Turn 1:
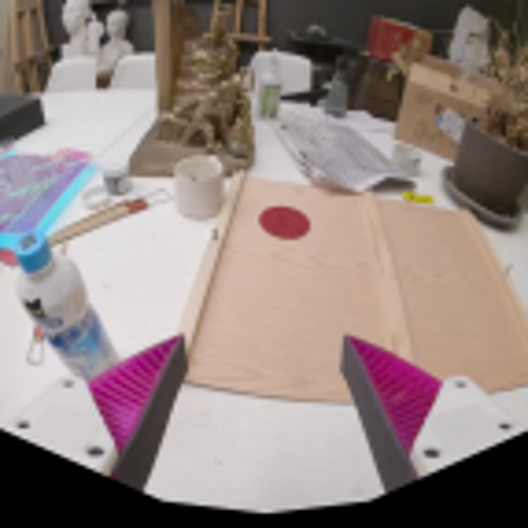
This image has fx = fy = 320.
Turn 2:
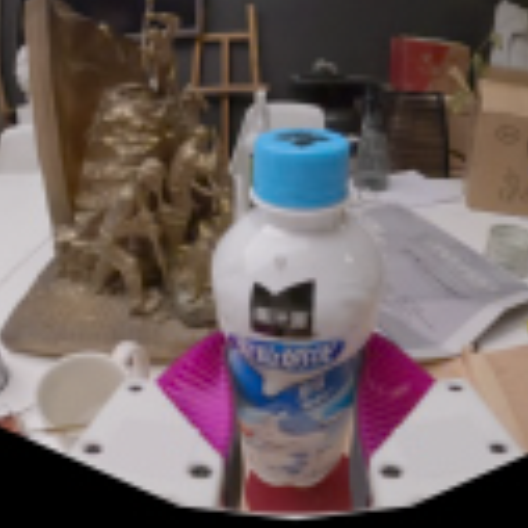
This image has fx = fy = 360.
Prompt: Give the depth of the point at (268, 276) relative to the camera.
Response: Approx. 95 mm

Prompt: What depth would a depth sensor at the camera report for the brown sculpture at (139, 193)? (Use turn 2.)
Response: Approx. 344 mm

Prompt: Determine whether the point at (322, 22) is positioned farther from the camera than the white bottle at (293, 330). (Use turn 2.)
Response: Yep

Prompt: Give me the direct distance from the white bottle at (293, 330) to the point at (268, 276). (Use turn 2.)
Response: Approx. 16 mm

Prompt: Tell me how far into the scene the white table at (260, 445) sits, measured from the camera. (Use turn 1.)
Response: Approx. 302 mm

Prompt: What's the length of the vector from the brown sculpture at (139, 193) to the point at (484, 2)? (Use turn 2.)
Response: Approx. 2645 mm

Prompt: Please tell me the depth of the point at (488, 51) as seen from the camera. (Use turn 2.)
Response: Approx. 1672 mm

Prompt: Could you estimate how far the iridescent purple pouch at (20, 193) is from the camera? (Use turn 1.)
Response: Approx. 496 mm

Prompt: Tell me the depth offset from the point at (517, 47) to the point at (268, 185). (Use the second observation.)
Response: Approx. -1341 mm

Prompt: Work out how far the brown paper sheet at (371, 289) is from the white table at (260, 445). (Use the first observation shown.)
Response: Approx. 283 mm

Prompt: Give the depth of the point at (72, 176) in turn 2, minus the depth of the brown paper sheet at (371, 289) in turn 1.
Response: -63 mm

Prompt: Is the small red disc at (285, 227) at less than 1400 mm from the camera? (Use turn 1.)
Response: Yep

